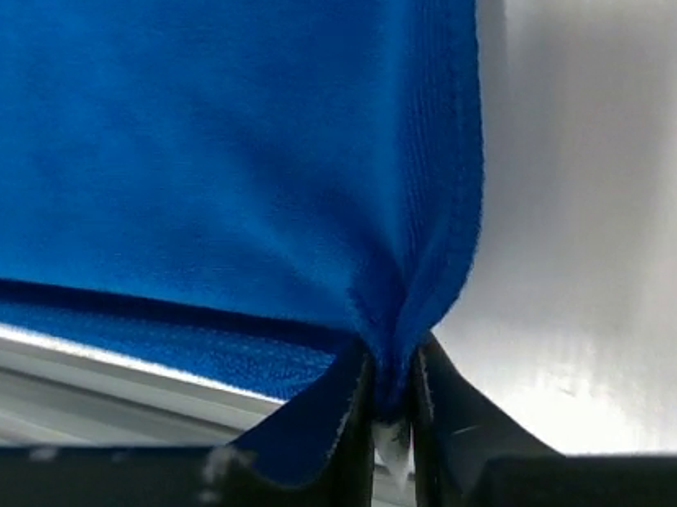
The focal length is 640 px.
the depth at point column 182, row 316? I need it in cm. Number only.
20.1
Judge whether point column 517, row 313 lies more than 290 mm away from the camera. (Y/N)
N
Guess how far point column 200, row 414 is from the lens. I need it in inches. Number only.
9.5
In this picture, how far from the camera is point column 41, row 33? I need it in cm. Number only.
18.4
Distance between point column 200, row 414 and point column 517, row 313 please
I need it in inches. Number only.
5.1
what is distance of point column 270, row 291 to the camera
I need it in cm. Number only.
18.4
